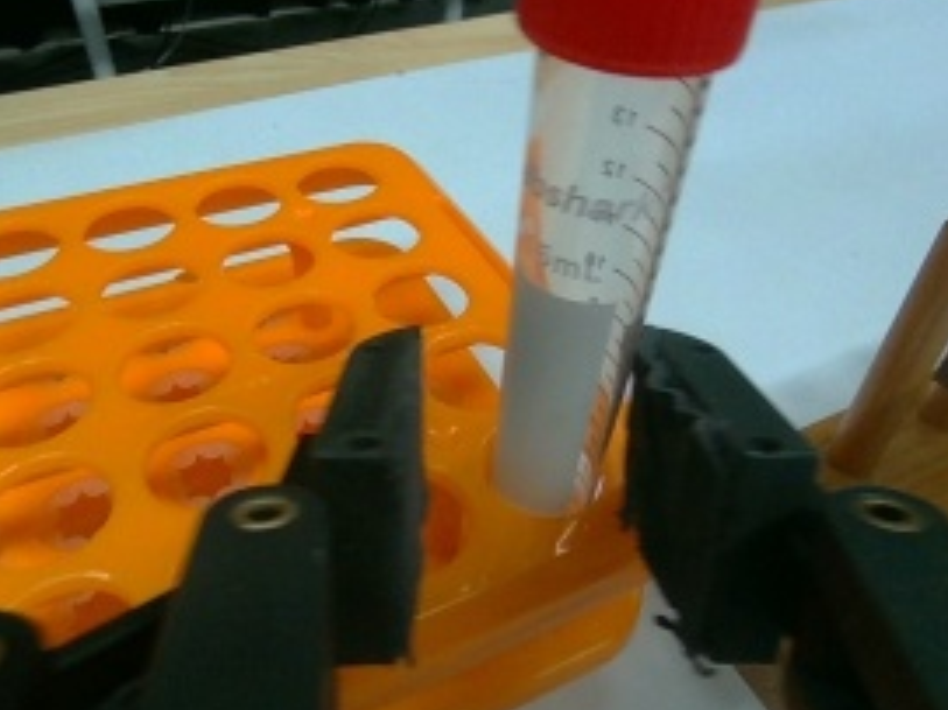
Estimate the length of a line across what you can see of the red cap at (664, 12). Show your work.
Real size ≈ 2.0 cm
Opposite edges: (519, 12), (753, 12)
Apparent size = 753 - 519 = 234 px
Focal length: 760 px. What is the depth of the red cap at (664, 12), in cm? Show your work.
Depth = focal length · real size / apparent size = 760 · 2.0 / 234 = 6.5 cm
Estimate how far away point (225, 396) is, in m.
0.122
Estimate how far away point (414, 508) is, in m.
0.078
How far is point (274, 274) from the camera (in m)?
0.150
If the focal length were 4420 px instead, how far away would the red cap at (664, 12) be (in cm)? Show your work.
Depth = focal length · real size / apparent size = 4420 · 2.0 / 234 = 37.8 cm
